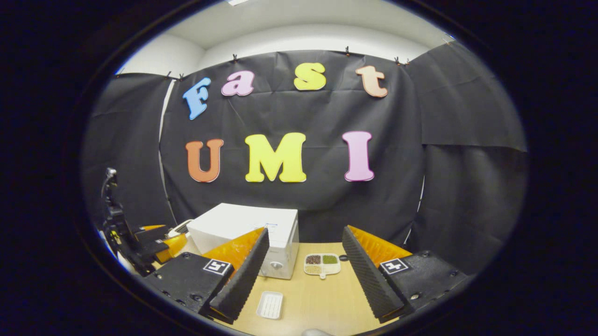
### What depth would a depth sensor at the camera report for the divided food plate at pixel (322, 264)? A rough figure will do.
~22 inches.

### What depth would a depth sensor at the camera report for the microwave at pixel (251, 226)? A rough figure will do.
~21 inches.

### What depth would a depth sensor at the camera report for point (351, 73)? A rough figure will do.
~29 inches.

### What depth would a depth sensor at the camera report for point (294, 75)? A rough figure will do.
~30 inches.

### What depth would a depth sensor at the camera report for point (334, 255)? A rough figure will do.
~25 inches.

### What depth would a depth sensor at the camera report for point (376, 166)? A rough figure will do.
~31 inches.

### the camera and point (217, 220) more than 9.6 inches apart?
Yep.

